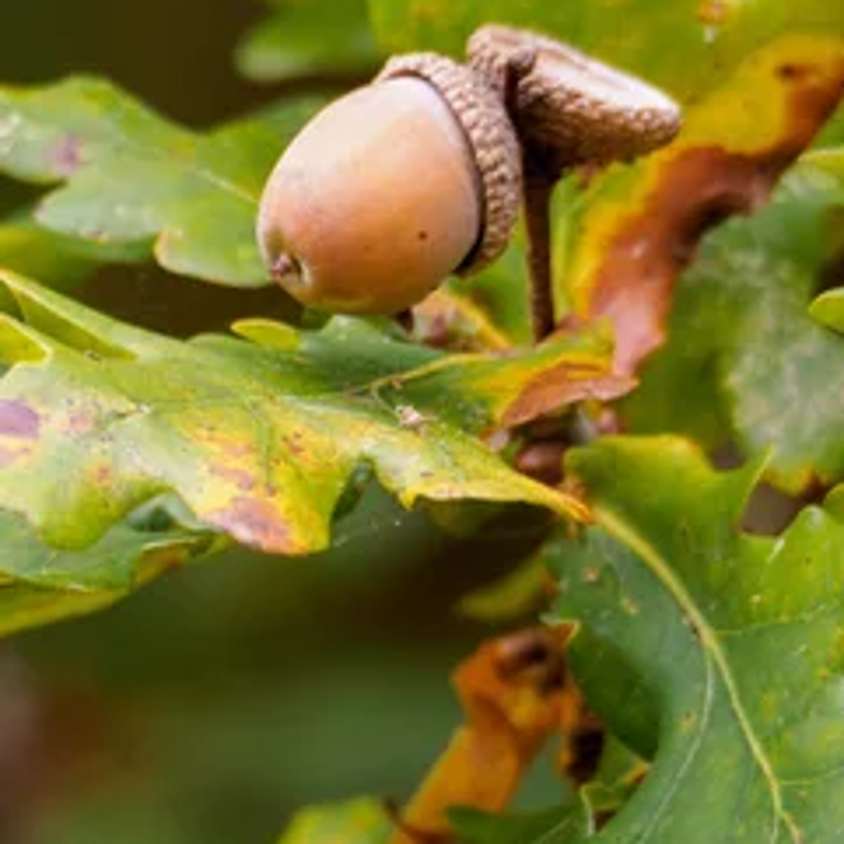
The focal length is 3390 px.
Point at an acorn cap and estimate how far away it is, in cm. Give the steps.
Location: (481, 138)
Edge pixels: (436, 54), (506, 250)
Size in the image = √((506 - 436)² + (250 - 54)²) = 208 px
Physical size ≈ 1.7 cm
Depth = focal length · physical size / size in the image = 3390 · 1.7 / 208 = 27.7 cm
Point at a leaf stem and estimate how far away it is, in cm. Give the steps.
Location: (541, 250)
Edge pixels: (537, 169), (541, 337)
Size in the image = √((541 - 537)² + (337 - 169)²) = 168 px
Physical size ≈ 1.4 cm
Depth = focal length · physical size / size in the image = 3390 · 1.4 / 168 = 28.2 cm
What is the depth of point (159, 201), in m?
0.31
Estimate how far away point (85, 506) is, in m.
0.25
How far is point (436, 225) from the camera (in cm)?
27.0
